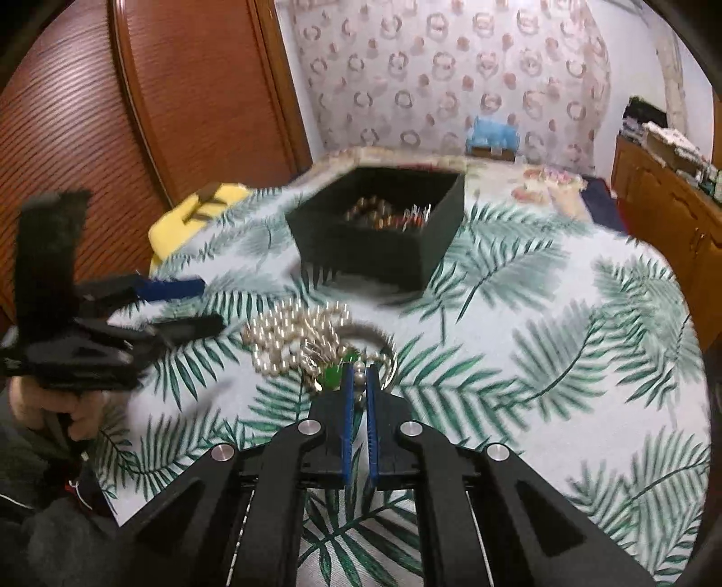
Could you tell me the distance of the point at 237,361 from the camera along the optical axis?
0.655ft

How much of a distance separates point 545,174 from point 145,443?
1.484 metres

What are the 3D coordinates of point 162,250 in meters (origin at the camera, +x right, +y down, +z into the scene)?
(-0.471, -0.128, 0.533)

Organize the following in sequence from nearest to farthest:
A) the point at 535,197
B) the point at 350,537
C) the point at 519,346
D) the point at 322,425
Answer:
the point at 322,425
the point at 350,537
the point at 519,346
the point at 535,197

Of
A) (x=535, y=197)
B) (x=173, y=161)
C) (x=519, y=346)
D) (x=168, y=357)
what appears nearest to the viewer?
(x=519, y=346)

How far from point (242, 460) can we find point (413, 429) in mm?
52

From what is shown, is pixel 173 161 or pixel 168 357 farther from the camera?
pixel 173 161

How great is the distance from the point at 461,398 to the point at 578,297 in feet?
0.451

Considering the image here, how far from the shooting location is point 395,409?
92mm

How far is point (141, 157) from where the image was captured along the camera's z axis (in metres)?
0.607

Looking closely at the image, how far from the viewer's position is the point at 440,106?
60.79 inches

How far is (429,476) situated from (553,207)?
3.547ft

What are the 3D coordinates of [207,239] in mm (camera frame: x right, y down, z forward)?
(-234, -101, 374)

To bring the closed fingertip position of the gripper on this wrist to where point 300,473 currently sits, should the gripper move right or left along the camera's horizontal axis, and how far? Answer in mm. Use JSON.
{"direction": "left", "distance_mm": 17}

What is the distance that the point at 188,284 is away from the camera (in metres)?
0.198

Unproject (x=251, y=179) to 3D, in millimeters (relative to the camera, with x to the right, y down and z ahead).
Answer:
(-473, -550, 1065)

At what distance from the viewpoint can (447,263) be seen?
233mm

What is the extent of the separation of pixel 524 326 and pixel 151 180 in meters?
1.057

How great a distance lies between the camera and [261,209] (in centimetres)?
39.9

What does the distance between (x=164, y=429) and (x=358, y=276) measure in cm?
21.0

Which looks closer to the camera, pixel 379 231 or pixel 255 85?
pixel 379 231

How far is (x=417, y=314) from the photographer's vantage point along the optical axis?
200mm

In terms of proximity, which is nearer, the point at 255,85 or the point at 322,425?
the point at 322,425

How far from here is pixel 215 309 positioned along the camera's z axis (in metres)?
0.249

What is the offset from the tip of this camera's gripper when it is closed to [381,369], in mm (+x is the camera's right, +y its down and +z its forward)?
(13, 5, 45)

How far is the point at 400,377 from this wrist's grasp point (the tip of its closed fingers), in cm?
4.7

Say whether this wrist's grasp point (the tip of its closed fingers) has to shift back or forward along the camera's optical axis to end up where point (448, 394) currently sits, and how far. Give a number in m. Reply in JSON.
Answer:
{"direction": "forward", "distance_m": 0.024}
